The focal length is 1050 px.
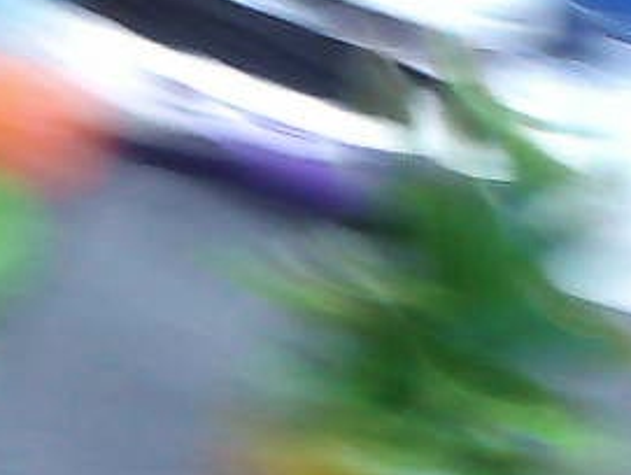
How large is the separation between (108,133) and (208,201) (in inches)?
2.36

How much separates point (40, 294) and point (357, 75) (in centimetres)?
21.4

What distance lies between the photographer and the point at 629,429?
1.534 feet

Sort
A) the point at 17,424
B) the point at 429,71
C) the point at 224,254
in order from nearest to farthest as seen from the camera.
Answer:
the point at 17,424, the point at 224,254, the point at 429,71

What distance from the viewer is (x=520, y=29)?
2.200 ft

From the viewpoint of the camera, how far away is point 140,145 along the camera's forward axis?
1.678 feet

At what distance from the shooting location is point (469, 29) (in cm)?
62.9

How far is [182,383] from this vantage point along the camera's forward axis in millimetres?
443

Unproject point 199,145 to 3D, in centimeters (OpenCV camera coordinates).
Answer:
(-5.5, -4.4, 50.0)

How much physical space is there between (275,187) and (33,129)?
0.393 feet

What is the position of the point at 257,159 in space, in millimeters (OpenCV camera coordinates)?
(-27, -36, 489)

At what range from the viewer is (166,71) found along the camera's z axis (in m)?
0.51

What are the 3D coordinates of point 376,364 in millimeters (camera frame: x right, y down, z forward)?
(17, 35, 302)

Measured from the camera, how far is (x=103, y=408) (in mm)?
426

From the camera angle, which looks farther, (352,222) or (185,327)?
(352,222)

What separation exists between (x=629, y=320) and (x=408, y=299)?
25.1 cm

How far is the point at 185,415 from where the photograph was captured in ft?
1.42

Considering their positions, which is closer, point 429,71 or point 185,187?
point 185,187

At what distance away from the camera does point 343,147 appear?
51.7 centimetres

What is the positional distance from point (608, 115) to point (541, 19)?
8.3cm

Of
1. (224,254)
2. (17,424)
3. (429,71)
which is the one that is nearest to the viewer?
(17,424)

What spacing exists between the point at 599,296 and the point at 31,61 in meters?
0.30

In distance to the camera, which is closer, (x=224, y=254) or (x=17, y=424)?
(x=17, y=424)
